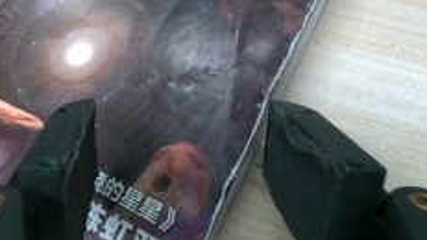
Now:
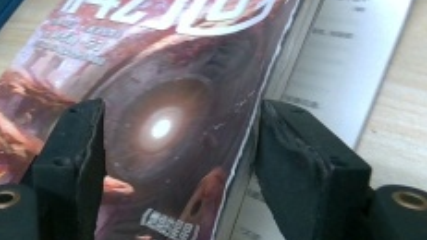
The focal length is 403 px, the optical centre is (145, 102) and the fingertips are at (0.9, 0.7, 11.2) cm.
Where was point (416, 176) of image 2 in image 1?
[359, 90]
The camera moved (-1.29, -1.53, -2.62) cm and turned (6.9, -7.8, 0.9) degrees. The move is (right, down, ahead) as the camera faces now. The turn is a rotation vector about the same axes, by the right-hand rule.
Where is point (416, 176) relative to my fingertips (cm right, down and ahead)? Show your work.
Match in image 1: (359, 90)
Lens distortion: small
Without the rotation = (359, 90) rotated by (-6.9, 7.8, -0.9) degrees = (436, 136)
Parallax in y = 136 - 176 = -40 px
Pixels from centre = 136 - 102 = 34 px
Depth = (focal length * move down - pixels from centre * move ahead) / parallax = (403 * (-1.53) - 34 * (-2.62)) / (-40) = (-616.59 - (-89.08)) / (-40) = -527.51 / (-40) = 13.2 cm
Right of the camera = (x - centre x) * depth / focal length = (416 - 145) * 13.2 / 403 = 8.9 cm
Down from the camera = (y - centre y) * depth / focal length = (176 - 102) * 13.2 / 403 = 2.4 cm
From the fingertips = (right, down, depth) - fingertips = (8.9, 2.4, 13.2) - (0.9, 0.7, 11.2) = (8.0, 1.7, 2.0) cm
Between the fingers? no
